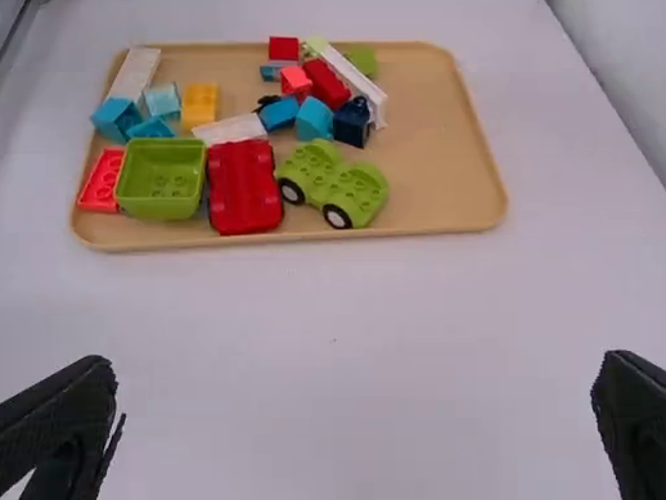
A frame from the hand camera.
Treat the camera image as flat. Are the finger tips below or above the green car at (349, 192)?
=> In the camera image, the finger tips are below the green car at (349, 192).
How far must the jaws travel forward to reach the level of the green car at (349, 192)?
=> To be level with the green car at (349, 192), the gripper must still advance 32.4 cm.
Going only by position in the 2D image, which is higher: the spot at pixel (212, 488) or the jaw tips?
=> The jaw tips are higher in the 2D image.
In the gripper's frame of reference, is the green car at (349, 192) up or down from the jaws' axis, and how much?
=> The TCP, moving up or down in the end effector's frame to center on the green car at (349, 192), needs to go 11.3 cm down.
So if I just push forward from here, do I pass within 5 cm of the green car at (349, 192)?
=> no
